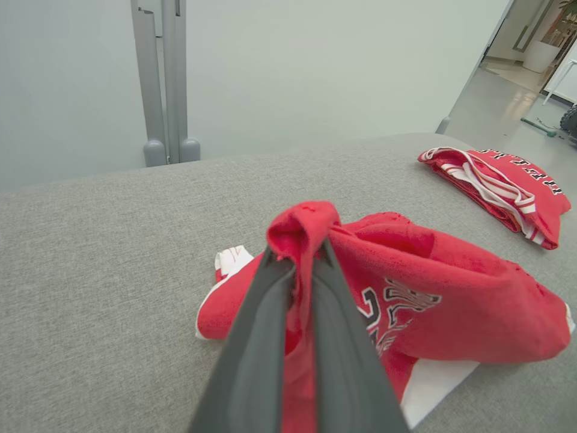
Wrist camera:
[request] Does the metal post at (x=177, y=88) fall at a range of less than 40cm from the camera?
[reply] no
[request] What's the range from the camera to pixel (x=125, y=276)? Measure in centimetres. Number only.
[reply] 20.8
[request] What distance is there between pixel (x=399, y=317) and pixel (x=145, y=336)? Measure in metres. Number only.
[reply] 0.148
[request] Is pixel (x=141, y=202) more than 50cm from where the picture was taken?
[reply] no
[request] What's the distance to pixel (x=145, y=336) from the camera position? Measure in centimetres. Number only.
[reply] 18.0
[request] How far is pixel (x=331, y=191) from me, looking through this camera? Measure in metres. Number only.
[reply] 0.338
